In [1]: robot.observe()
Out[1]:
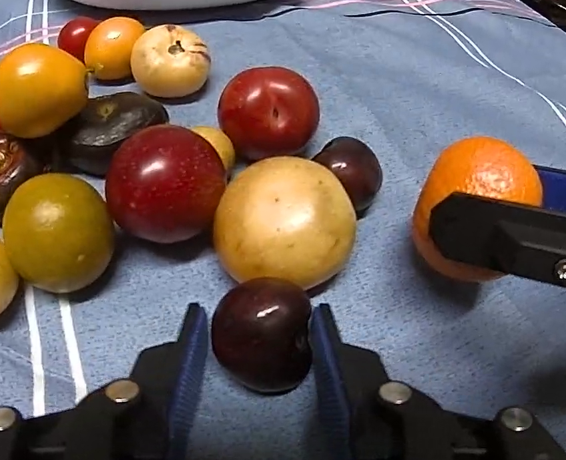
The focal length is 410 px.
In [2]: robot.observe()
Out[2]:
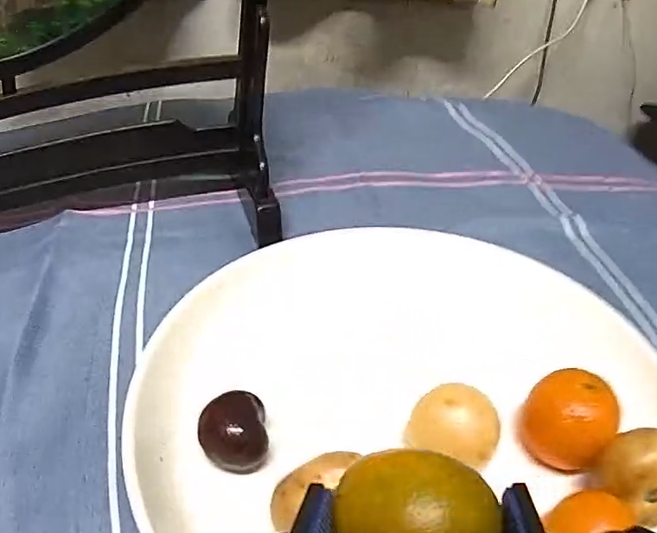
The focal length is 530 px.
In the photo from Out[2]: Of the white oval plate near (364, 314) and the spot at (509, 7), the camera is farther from the spot at (509, 7).
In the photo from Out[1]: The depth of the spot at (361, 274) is 5.6 in.
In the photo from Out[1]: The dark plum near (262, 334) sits 4.1 in from the camera.
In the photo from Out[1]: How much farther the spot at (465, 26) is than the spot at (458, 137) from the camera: 4.0 in.
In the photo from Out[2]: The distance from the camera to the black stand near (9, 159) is 13.0 in.
